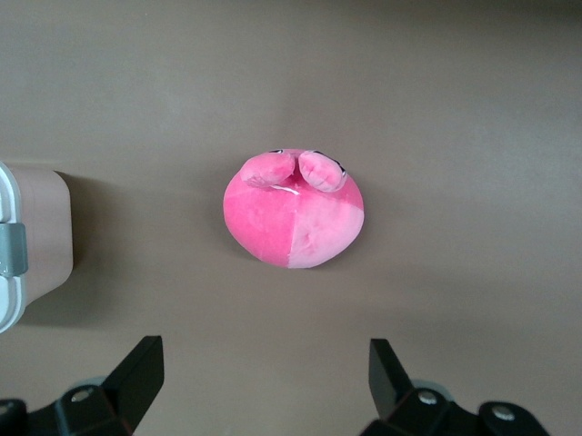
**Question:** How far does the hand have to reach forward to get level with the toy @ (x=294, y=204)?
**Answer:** about 247 mm

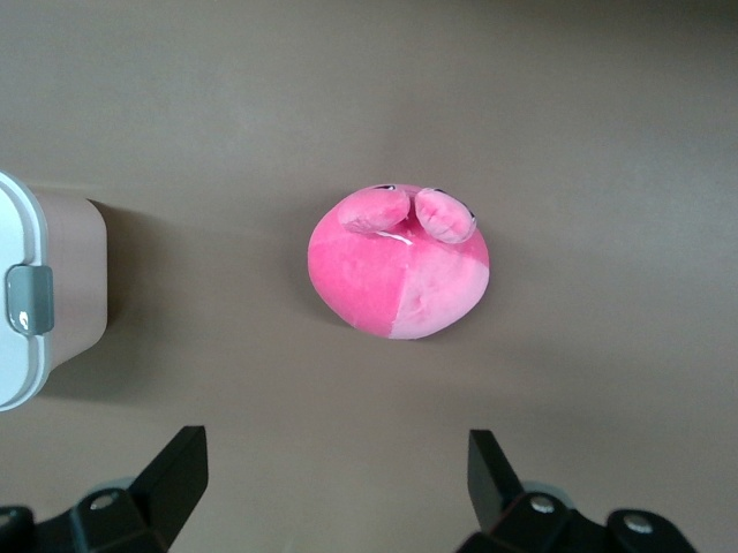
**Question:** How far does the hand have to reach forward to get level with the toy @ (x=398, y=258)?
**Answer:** about 239 mm

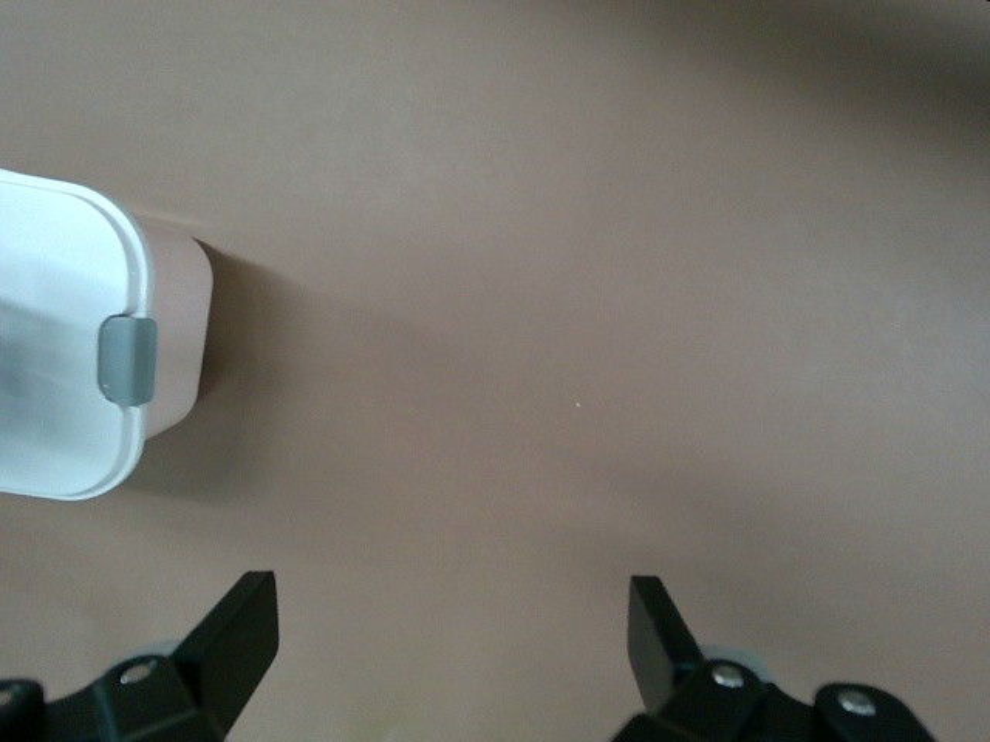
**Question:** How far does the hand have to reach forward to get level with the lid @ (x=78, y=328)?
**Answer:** about 277 mm

